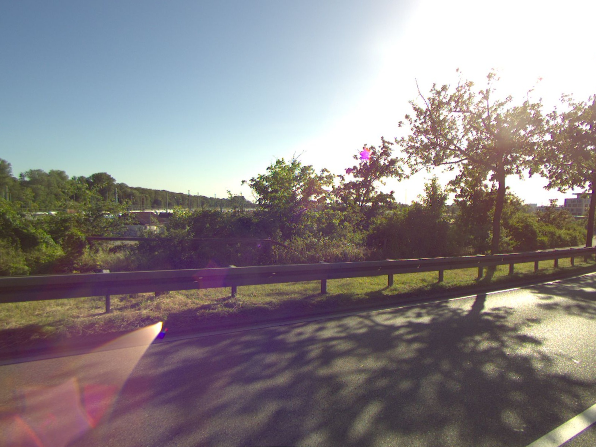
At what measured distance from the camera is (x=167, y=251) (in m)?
9.25

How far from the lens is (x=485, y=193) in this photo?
82.4ft

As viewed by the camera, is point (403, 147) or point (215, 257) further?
point (403, 147)

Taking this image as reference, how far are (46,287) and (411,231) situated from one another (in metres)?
13.8

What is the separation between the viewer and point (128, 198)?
10.7 metres

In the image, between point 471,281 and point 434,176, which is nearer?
point 471,281

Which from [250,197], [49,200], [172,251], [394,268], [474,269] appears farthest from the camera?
[250,197]

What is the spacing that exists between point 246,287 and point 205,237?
321 centimetres

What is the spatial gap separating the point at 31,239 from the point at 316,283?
21.6 ft

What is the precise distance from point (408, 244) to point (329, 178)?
186 inches

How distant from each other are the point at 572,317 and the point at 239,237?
301 inches

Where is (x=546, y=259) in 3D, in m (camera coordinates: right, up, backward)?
(9.77, -1.35, -14.95)

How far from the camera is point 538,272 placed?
470 inches

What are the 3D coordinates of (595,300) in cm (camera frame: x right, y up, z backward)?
(634, -157, -815)

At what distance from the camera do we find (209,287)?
6984 millimetres

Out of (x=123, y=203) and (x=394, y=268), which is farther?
(x=123, y=203)

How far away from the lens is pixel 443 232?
16.4 meters

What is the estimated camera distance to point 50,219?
30.1 ft

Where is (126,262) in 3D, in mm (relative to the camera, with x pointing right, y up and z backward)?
(-4174, -897, -8719)

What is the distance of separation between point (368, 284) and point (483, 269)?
5610 mm

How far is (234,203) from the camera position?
452 inches

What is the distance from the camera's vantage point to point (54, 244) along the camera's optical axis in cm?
873

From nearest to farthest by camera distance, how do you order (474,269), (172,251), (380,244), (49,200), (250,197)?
(172,251), (49,200), (474,269), (380,244), (250,197)
